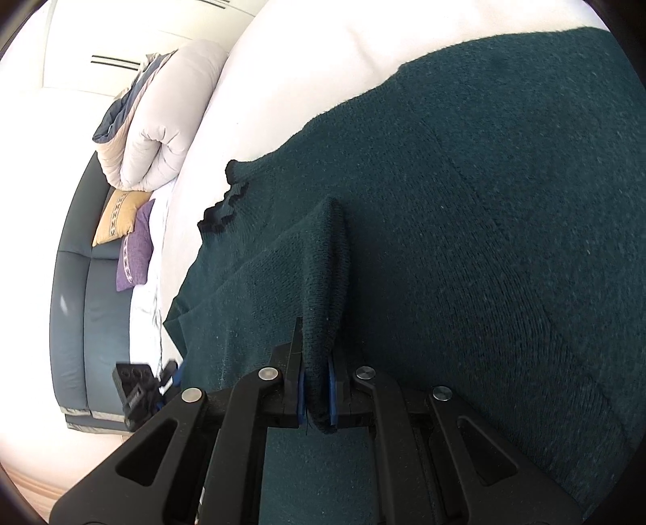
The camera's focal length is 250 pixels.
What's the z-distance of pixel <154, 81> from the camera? 64.2cm.
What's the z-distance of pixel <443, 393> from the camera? 7.3cm.
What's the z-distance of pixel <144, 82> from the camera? 66.3cm.
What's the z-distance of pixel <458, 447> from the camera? 4.7cm.
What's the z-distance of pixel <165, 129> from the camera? 67.5cm.
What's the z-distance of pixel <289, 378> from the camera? 8.7cm.
